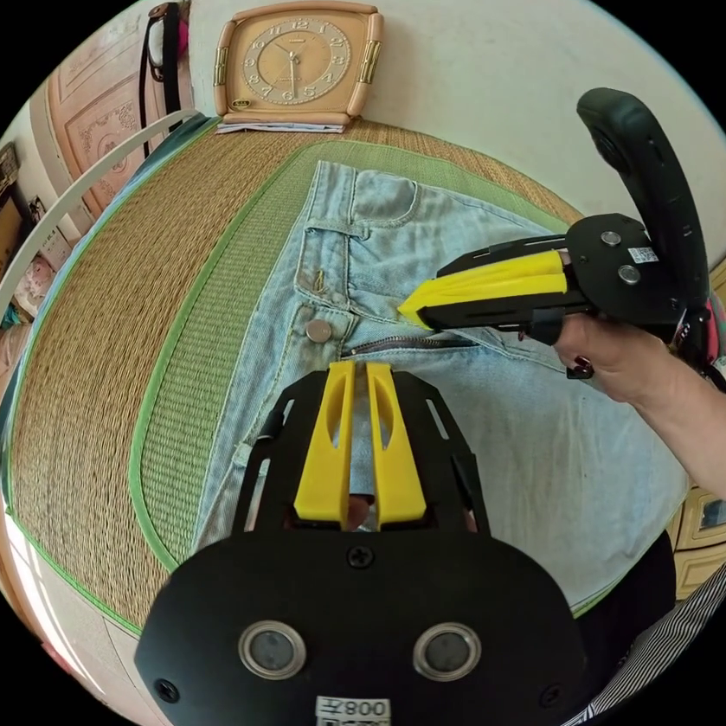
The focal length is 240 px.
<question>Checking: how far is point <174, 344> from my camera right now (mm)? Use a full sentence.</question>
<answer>Seen from the camera, point <174, 344> lies at a depth of 186 mm.</answer>
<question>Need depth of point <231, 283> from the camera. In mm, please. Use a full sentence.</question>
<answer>Looking through the camera, point <231, 283> is about 223 mm away.</answer>
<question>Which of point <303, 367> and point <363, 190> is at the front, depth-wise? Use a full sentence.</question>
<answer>Between point <303, 367> and point <363, 190>, the lens is nearest to point <303, 367>.</answer>
